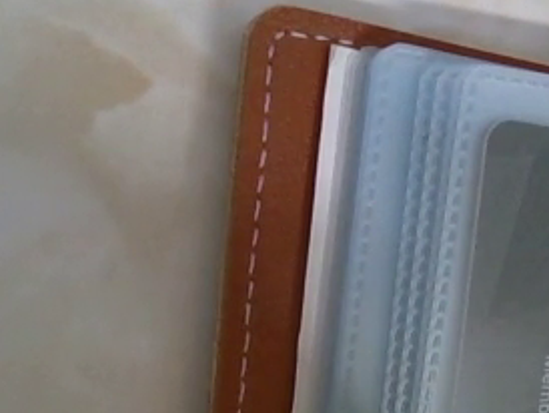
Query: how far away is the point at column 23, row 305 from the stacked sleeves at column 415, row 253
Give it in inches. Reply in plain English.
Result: Close to 1.7 in.
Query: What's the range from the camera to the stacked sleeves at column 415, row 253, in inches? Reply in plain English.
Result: It's roughly 3.5 in from the lens.
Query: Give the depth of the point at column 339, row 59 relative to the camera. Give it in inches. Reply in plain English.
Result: Roughly 3.5 in from the viewpoint.
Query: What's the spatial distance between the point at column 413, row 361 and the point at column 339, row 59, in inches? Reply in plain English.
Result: roughly 1.4 in
